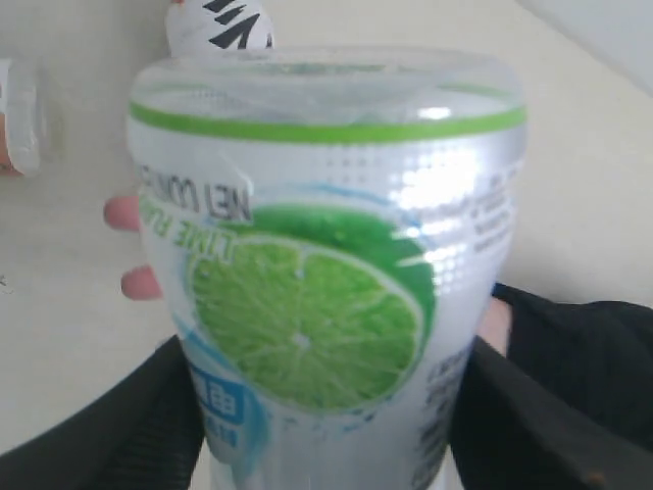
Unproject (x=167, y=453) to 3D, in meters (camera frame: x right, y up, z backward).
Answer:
(-0.028, -0.041, -0.091)

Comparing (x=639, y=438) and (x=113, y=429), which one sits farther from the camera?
(x=639, y=438)

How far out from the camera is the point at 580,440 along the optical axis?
0.073 metres

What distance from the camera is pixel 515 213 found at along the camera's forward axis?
0.408 metres

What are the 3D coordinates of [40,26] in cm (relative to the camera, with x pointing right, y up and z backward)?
(-18.4, 12.9, -32.9)

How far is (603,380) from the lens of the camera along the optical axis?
29.5 centimetres

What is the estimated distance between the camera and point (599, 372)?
0.974 ft

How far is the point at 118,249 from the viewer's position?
33.5 centimetres

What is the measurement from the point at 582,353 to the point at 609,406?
3.1cm

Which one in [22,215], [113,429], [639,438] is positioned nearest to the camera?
[113,429]

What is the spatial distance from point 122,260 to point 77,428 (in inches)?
10.91

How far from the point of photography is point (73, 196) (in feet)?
1.083

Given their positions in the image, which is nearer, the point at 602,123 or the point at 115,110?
the point at 115,110

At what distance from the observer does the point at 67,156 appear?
1.083 ft

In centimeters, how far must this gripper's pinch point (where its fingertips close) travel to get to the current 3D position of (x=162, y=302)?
24.7

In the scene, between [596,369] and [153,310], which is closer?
[596,369]

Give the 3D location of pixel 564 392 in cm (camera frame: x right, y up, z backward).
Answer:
(13.9, -9.7, -29.5)

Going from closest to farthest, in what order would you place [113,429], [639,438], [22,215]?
[113,429] < [639,438] < [22,215]

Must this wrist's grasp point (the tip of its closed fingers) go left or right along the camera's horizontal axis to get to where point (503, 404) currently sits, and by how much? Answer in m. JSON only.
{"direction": "right", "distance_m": 0.029}

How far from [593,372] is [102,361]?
30.3 centimetres

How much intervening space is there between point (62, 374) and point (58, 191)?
11.7cm

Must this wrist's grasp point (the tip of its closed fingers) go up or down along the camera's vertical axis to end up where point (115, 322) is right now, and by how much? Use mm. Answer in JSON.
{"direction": "down", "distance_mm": 30}

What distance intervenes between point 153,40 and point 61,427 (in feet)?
1.058

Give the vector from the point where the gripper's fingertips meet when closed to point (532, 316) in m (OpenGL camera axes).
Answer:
(0.129, -0.024, -0.198)

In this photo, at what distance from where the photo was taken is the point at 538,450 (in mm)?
72

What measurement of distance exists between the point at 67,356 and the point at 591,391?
0.320 meters

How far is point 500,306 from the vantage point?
12.56 inches
